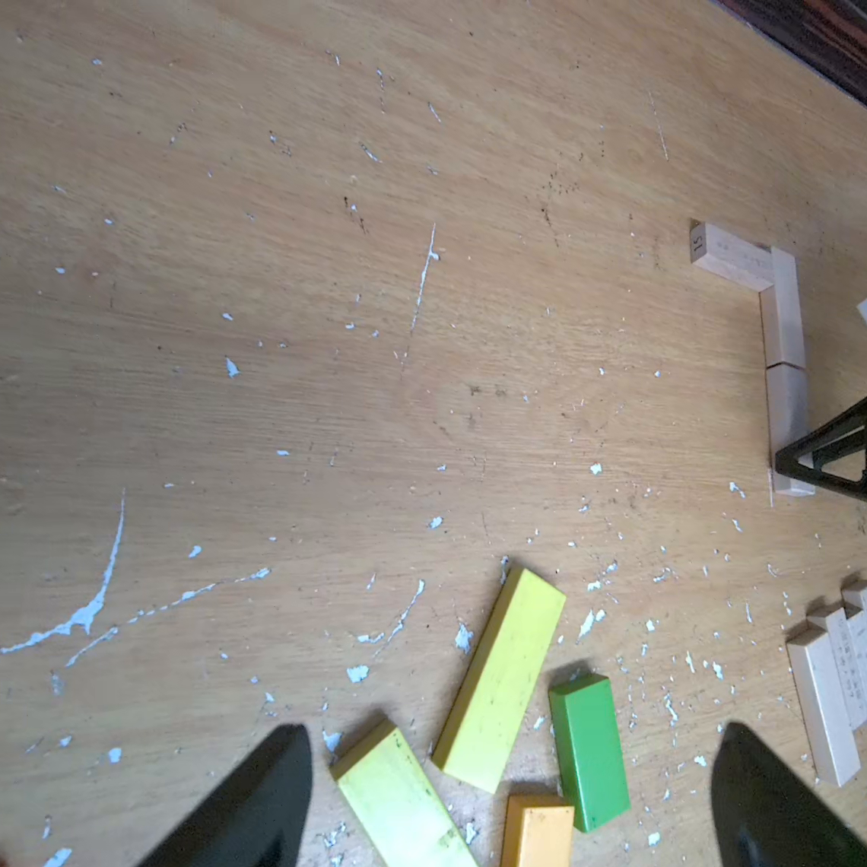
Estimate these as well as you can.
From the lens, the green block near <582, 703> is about 25.4 cm away.
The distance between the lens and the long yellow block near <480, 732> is 22.8 cm.
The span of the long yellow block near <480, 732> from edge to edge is 3.3 cm.
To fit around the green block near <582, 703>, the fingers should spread 3.3 cm.
